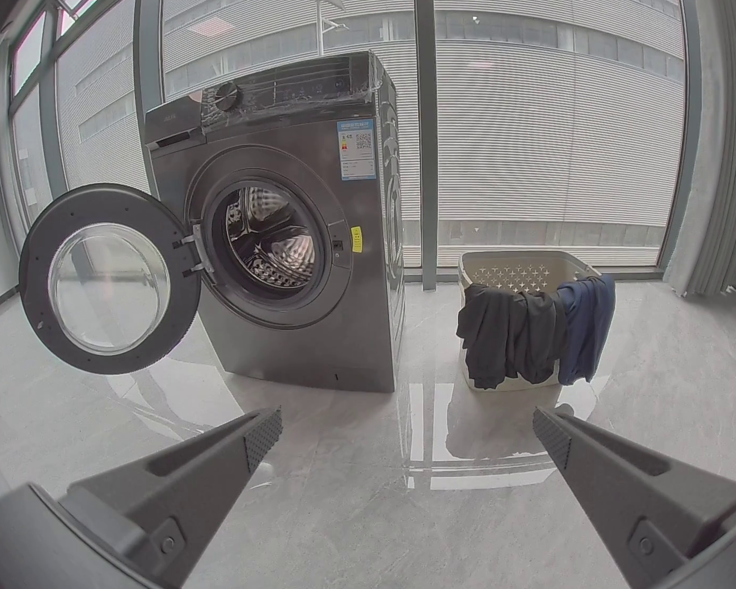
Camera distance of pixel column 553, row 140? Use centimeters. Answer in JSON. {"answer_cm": 97.2}
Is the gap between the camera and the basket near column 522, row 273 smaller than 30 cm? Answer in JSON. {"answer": false}
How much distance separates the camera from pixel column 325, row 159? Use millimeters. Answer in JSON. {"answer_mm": 479}
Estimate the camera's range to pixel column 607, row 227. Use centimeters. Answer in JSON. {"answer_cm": 111.5}
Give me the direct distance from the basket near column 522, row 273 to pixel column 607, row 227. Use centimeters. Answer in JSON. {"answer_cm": 90.5}
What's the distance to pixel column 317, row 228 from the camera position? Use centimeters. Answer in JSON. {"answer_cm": 56.2}
